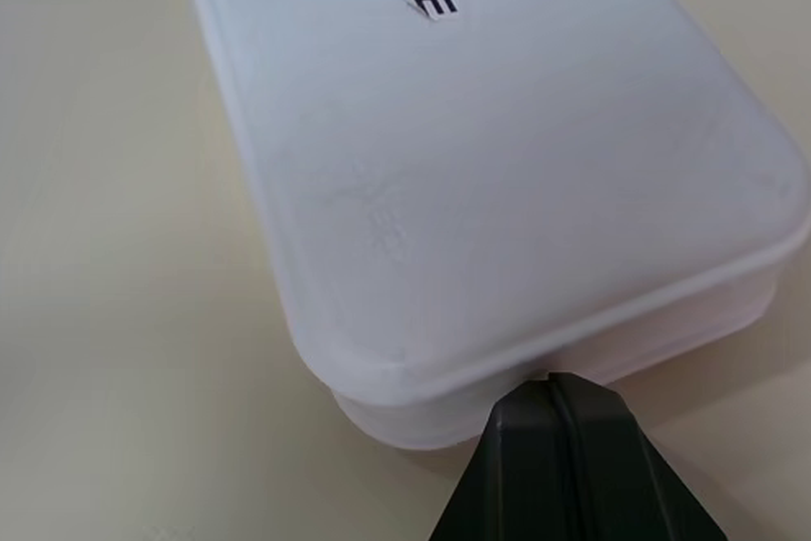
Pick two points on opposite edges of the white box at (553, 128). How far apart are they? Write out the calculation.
Physical size ≈ 7.8 cm
Edge pixels: (259, 214), (735, 76)
Size in pixels = √((735 − 259)² + (214 − 76)²) = 496 px
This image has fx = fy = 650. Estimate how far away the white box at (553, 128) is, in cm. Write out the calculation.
Depth = focal length × physical size ÷ size in pixels = 650 × 7.8 ÷ 496 = 10.2 cm
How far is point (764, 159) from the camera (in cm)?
9.6
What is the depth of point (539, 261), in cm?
8.7
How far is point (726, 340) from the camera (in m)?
0.114
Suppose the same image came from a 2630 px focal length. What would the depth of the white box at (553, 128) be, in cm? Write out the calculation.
Depth = focal length × physical size ÷ size in pixels = 2630 × 7.8 ÷ 496 = 41.4 cm
